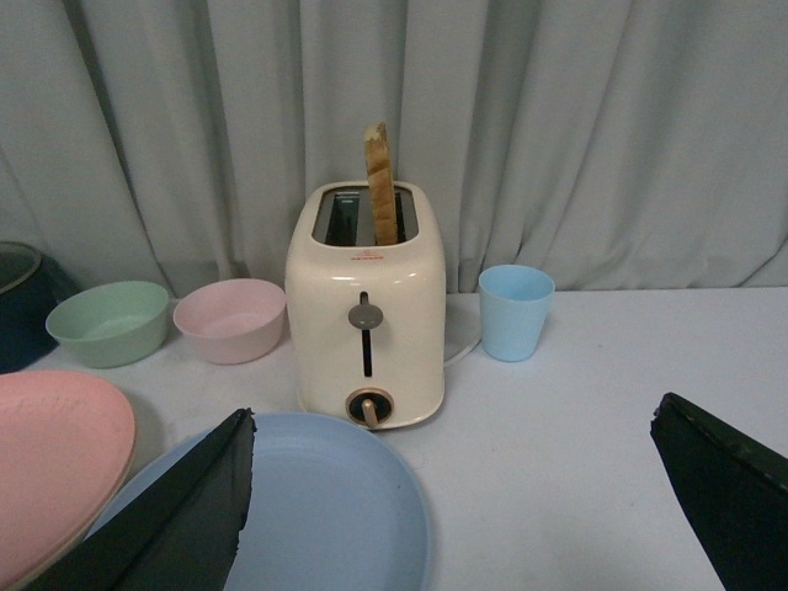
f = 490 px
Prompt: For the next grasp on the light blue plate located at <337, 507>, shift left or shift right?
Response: left

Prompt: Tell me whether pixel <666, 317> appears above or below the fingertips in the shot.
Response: above

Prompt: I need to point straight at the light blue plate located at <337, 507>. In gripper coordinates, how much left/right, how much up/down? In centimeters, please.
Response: 5.1 left, 25.1 down

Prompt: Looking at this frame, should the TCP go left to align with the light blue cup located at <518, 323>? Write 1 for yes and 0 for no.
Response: 0

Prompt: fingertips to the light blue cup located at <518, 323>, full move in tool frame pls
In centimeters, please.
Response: 11.4 right, 19.3 down, 33.6 forward

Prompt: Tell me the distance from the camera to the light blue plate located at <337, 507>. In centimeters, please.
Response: 37.0

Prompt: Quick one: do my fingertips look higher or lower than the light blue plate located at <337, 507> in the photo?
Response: higher

